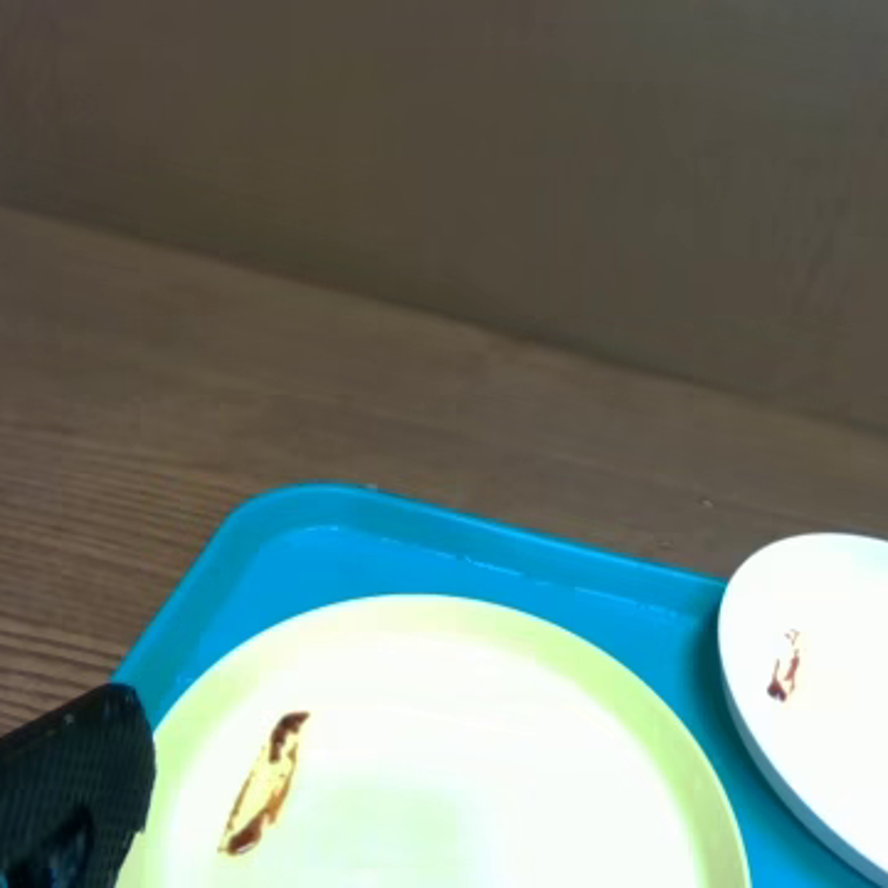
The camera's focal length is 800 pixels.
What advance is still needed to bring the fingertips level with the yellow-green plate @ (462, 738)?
Around 14.0 centimeters forward.
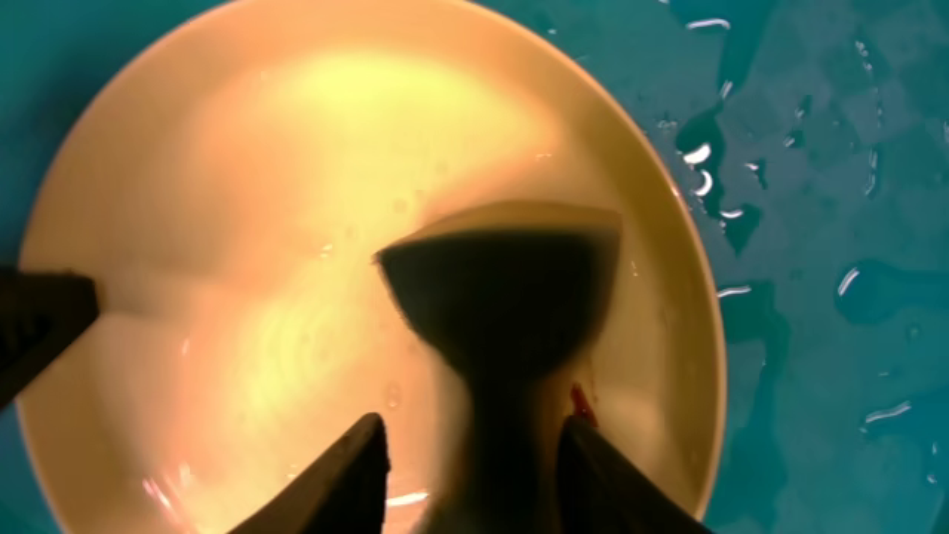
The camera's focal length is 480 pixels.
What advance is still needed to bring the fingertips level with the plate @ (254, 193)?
Around 6.4 centimeters forward.
